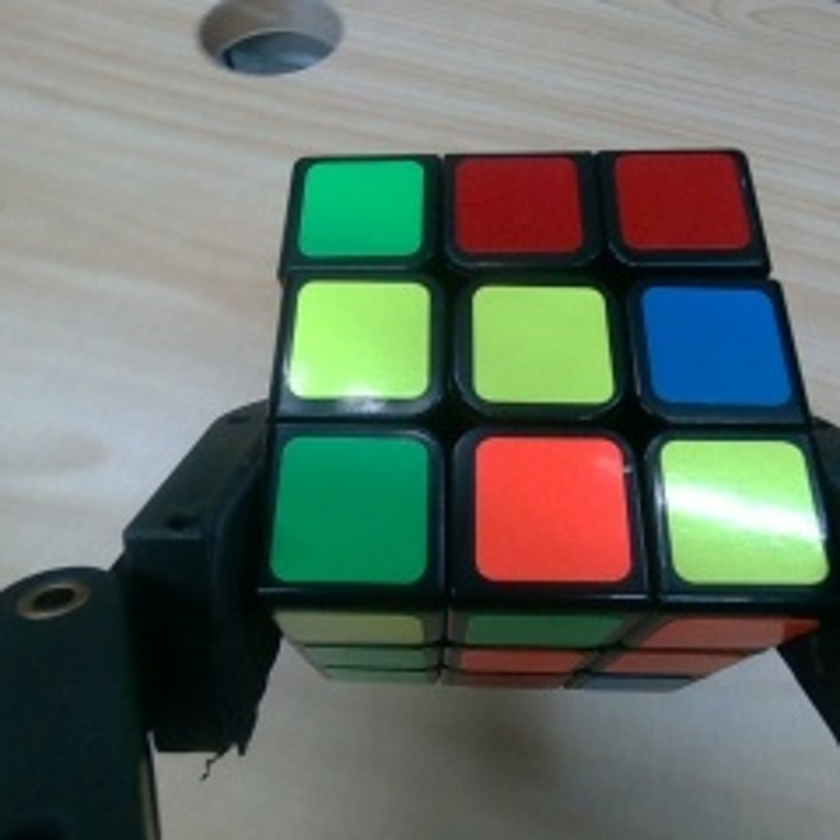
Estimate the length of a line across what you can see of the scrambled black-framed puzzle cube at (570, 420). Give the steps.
Real size ≈ 5.1 cm
Opposite edges: (271, 420), (810, 420)
Apparent size = 810 - 271 = 539 px
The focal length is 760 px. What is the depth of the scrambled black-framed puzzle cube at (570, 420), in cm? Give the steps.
Distance = focal length · real size / apparent size = 760 · 5.1 / 539 = 7.2 cm
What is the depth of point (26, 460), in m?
0.178
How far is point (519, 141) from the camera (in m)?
0.237
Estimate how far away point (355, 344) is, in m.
0.075
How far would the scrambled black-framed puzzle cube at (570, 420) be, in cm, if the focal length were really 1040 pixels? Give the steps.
Distance = focal length · real size / apparent size = 1040 · 5.1 / 539 = 9.8 cm
